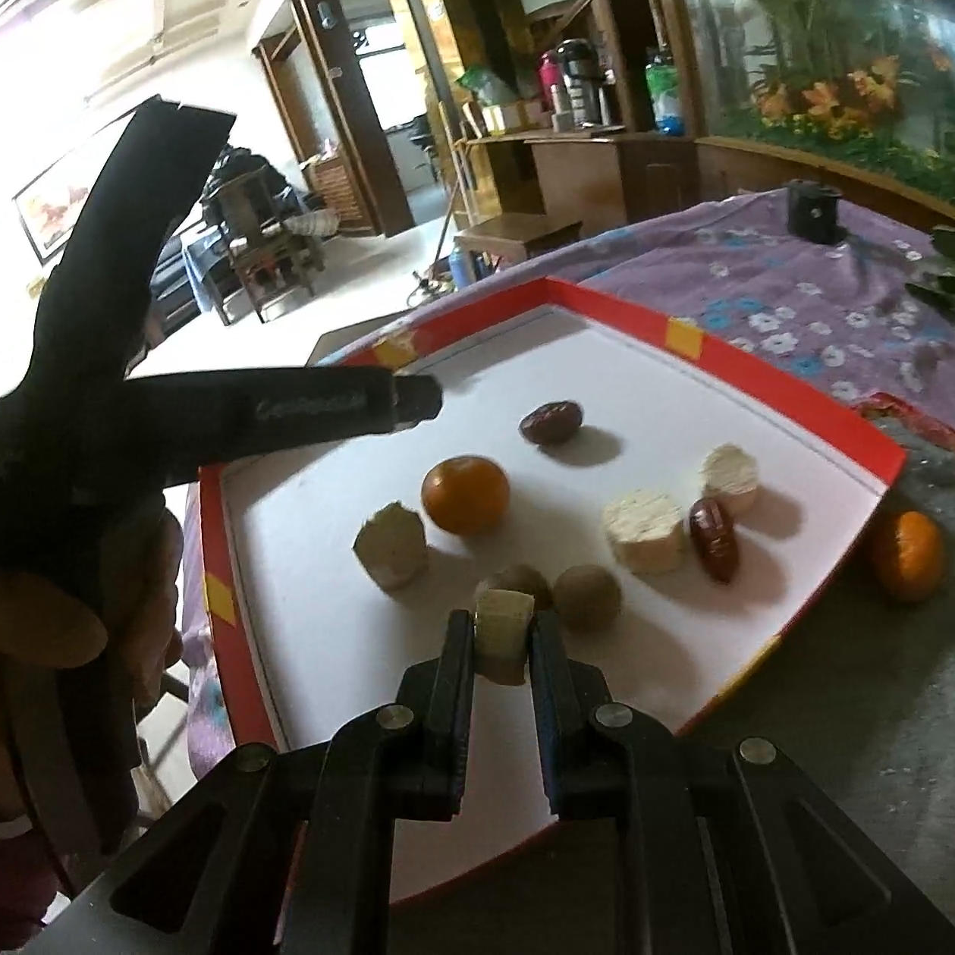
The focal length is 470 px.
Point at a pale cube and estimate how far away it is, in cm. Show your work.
Position in the image: (505, 631)
Edge pixels: (504, 589), (504, 686)
Span in the image = 686 - 589 = 97 px
Actual span ≈ 2.6 cm
Depth = focal length * actual span / span in the image = 470 * 2.6 / 97 = 12.6 cm
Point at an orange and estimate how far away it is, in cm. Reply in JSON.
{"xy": [466, 494], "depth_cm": 16.7}
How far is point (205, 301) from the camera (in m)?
2.825
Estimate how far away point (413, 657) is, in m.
0.156
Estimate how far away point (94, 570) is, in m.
0.085
